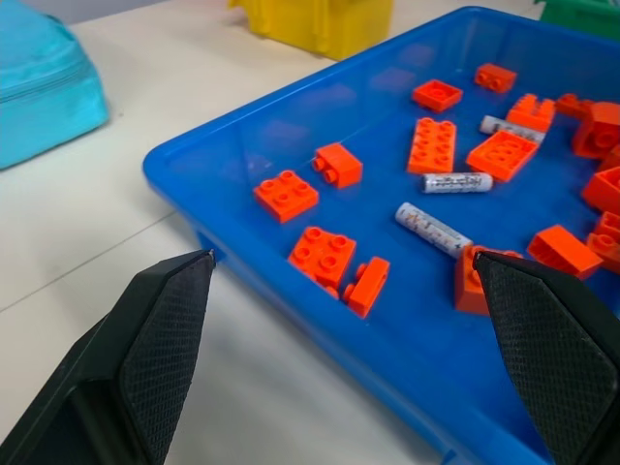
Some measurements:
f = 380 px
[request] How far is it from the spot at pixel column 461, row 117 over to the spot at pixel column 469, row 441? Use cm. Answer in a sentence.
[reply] My estimate is 28.7 cm.
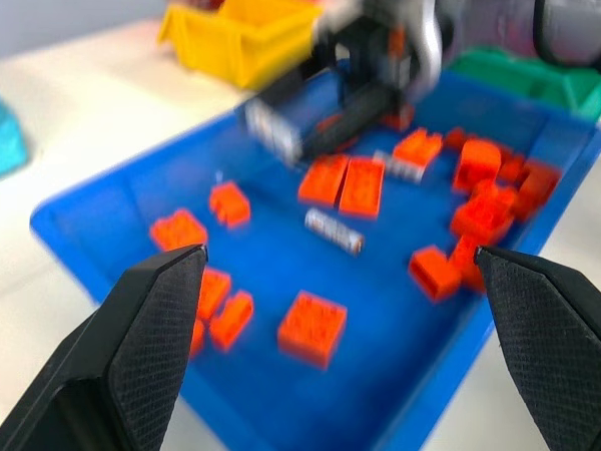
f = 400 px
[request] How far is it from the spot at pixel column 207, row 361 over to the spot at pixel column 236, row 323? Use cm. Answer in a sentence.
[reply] My estimate is 2.7 cm.
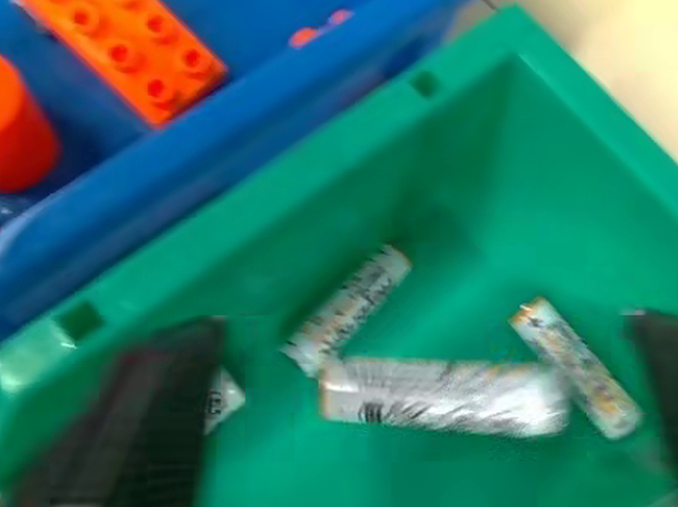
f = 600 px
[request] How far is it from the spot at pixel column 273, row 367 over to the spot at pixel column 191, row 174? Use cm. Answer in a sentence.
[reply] My estimate is 6.9 cm.
